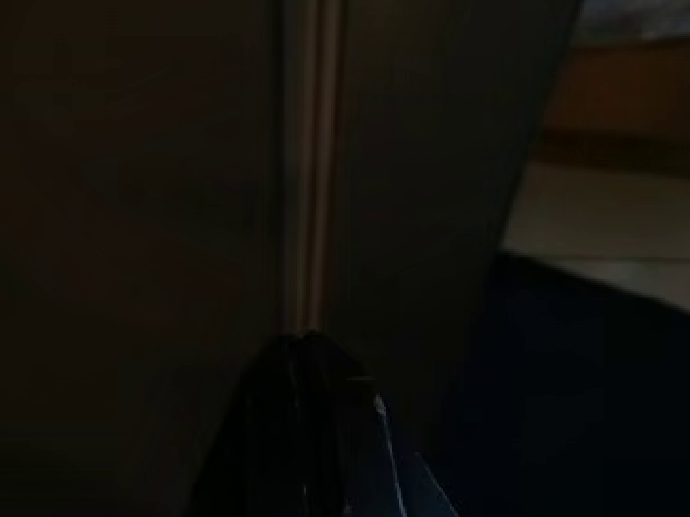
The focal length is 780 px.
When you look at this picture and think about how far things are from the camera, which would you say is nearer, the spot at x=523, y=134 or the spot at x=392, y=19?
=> The spot at x=392, y=19.
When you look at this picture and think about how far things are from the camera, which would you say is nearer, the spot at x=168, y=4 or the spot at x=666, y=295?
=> The spot at x=168, y=4.
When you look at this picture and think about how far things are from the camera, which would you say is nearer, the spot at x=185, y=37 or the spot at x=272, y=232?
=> The spot at x=185, y=37.
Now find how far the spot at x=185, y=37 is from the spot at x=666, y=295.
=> 94.0 centimetres.
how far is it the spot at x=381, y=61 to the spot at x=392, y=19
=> 1.2 centimetres.
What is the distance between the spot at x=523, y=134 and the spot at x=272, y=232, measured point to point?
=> 7.8 centimetres.
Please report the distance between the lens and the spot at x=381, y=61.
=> 19.2 centimetres.
